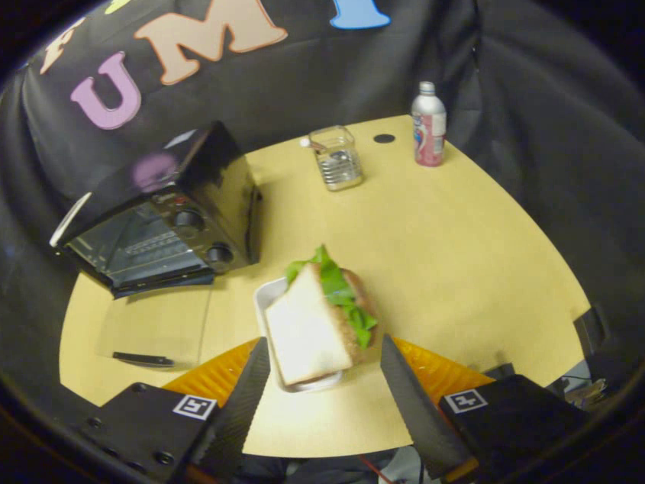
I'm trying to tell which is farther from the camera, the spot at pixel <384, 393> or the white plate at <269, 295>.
the white plate at <269, 295>
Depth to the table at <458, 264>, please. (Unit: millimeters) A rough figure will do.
315 millimeters
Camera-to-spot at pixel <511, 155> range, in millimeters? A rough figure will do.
607 millimeters
